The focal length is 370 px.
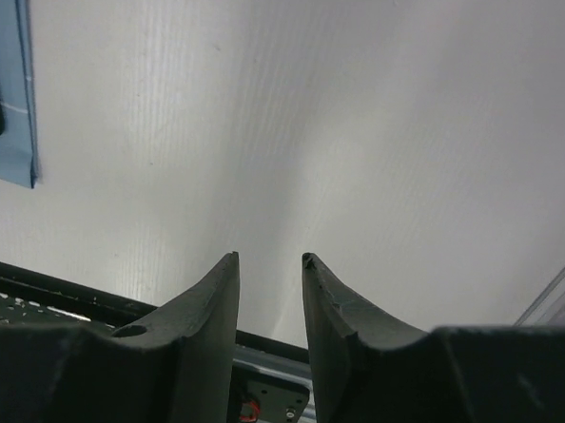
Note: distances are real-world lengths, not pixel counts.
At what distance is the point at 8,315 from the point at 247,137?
350 millimetres

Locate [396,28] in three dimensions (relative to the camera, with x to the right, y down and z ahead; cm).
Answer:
(6.8, -11.0, 22.4)

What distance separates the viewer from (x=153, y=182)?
29.6 cm

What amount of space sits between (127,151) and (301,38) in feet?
0.506

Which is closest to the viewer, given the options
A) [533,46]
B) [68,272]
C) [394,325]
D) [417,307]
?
[394,325]

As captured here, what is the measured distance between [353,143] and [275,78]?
0.070m

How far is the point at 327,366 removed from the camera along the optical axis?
78mm

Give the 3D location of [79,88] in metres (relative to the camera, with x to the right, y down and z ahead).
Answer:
(-0.147, -0.089, 0.264)

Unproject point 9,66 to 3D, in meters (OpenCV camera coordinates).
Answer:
(-0.196, -0.104, 0.260)

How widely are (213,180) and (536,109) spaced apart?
0.740 feet

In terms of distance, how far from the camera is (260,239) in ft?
1.025

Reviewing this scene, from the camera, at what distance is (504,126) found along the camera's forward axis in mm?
246

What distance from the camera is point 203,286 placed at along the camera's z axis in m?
0.105

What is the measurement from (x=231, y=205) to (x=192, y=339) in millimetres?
236

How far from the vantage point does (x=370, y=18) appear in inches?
8.79

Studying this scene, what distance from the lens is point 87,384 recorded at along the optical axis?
0.114 ft

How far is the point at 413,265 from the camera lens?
30.9 cm

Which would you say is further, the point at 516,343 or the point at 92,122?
the point at 92,122

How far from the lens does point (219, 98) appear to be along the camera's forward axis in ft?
0.843

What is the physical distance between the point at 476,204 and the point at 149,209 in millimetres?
257

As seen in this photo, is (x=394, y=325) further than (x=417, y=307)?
No

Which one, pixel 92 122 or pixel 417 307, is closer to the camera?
pixel 92 122

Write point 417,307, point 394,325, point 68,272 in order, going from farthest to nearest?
point 68,272 → point 417,307 → point 394,325
